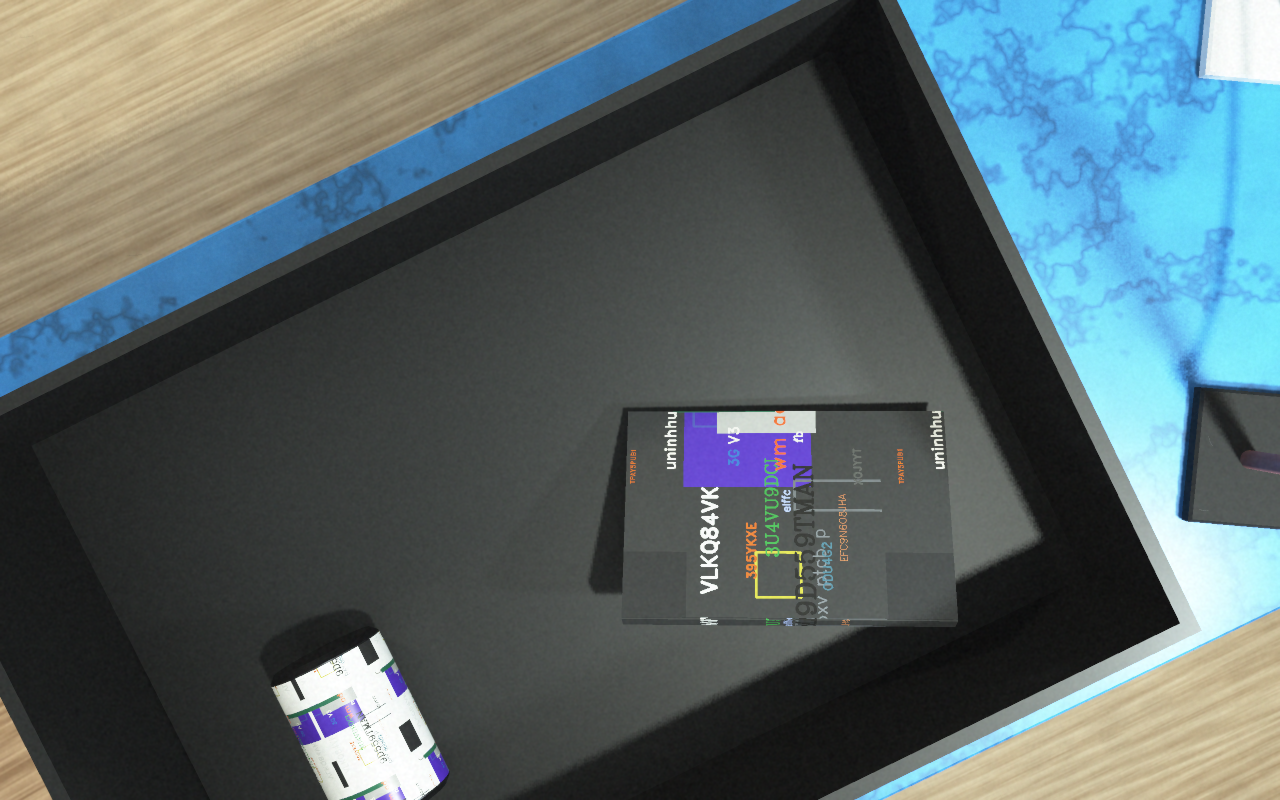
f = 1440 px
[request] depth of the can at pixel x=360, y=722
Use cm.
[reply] Looks like 87.8 centimetres.
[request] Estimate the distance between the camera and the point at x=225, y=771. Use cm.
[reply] 95.2 centimetres from the camera.
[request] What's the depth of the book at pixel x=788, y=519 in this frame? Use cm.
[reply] The book at pixel x=788, y=519 sits about 89.5 centimetres away.
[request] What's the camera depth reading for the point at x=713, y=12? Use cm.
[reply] Roughly 94.0 centimetres.
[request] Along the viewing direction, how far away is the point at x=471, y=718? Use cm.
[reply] Its depth is about 95.1 centimetres.
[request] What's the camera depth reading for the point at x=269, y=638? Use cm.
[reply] That's 95.0 centimetres.
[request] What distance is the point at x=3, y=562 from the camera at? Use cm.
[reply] 83.7 centimetres.
